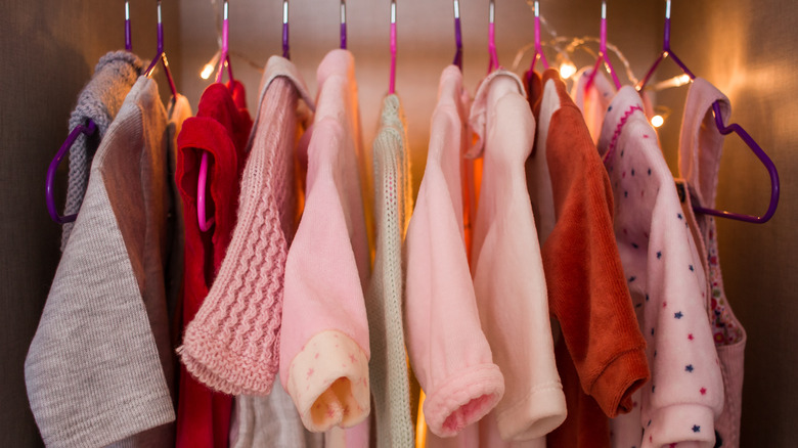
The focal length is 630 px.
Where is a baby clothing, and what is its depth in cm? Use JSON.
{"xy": [328, 267], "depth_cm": 41.2}
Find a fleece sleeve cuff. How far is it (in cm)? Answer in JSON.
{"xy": [329, 382], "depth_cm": 36.5}
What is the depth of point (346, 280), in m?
0.41
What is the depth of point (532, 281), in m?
0.43
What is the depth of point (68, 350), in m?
0.40
